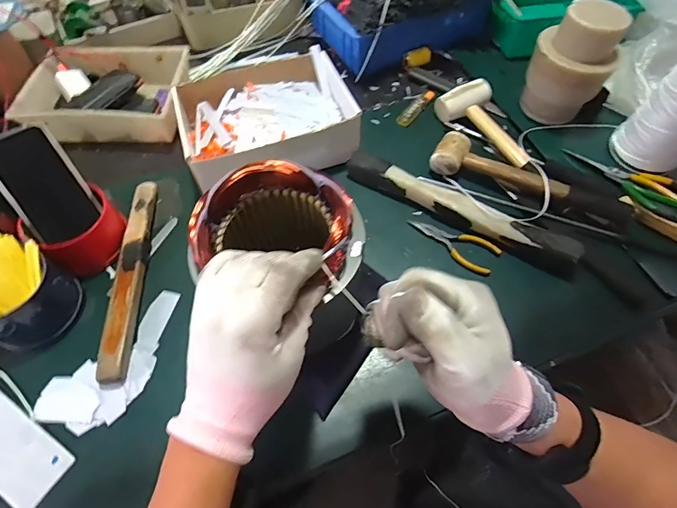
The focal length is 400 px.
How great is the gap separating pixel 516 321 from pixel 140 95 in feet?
2.325

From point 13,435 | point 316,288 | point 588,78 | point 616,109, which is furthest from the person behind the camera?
point 616,109

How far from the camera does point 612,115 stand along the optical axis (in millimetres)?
641

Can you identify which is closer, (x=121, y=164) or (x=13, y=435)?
(x=13, y=435)

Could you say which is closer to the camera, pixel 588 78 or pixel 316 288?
pixel 316 288

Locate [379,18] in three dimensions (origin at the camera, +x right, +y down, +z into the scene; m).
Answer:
(0.067, -0.382, 0.643)

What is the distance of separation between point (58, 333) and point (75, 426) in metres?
0.114

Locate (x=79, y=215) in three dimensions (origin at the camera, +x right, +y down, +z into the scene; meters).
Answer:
(-0.330, -0.048, 0.503)

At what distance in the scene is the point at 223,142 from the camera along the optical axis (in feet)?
1.842

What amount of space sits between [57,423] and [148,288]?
167mm

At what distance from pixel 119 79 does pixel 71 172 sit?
263 millimetres

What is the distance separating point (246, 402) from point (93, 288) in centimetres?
34.4

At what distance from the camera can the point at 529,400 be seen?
0.265m

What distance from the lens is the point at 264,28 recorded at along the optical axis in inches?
29.26

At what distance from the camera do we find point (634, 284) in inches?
19.21

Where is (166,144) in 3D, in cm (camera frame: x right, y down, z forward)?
(-28.2, -17.8, 64.7)

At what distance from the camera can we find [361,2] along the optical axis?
639mm

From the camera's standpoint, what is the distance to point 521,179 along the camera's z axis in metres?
0.534

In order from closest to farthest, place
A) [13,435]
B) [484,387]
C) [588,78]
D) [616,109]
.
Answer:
[484,387]
[13,435]
[588,78]
[616,109]

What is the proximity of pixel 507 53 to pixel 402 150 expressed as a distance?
1.050 feet

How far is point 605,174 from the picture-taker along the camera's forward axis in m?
0.570

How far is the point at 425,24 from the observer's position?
68.3 cm

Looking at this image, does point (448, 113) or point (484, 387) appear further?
point (448, 113)
